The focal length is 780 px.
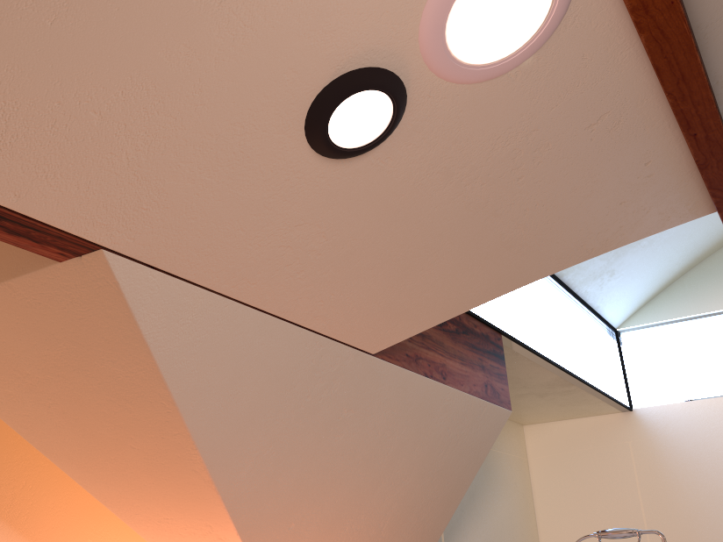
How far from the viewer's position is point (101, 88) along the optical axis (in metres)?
1.33

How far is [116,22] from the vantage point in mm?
1272

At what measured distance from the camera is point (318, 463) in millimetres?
2455

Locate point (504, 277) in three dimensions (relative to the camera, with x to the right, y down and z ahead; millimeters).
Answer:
(453, 22, 2488)

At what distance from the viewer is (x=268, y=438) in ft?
7.26

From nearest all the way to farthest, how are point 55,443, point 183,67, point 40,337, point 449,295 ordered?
point 183,67, point 40,337, point 55,443, point 449,295

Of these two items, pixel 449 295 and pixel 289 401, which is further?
pixel 449 295

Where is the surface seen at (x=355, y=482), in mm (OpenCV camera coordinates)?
(-20, 737, 2671)

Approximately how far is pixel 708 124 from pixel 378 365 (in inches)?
46.5

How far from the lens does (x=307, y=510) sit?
8.26 ft

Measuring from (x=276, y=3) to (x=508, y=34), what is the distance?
543mm

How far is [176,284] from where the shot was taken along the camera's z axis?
1.75m

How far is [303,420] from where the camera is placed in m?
2.30

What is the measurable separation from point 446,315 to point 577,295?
2726 millimetres

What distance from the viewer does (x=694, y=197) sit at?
2656 millimetres

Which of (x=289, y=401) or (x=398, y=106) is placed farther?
(x=289, y=401)

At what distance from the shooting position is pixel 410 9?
1.54m

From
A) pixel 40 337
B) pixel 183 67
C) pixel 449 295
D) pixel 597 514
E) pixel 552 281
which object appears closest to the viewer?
pixel 183 67

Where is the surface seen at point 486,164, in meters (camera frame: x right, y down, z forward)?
(0.32, -0.27, 2.01)

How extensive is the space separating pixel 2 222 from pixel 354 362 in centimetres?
120

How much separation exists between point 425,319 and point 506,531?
315cm

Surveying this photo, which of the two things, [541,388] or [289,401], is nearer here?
[289,401]

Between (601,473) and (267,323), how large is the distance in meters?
4.15
